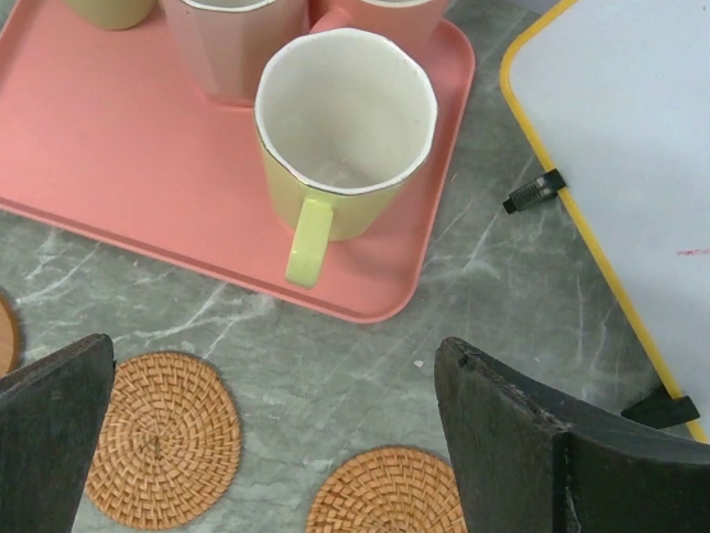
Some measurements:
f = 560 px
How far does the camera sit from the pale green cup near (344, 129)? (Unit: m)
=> ~0.325 m.
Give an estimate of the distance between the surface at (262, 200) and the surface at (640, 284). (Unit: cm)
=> ~23.2 cm.
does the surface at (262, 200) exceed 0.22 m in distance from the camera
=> Yes.
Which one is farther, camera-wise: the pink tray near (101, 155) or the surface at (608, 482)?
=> The pink tray near (101, 155).
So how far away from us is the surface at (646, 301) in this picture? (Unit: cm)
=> ~34.1 cm.
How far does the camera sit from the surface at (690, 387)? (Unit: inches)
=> ~13.2 in.
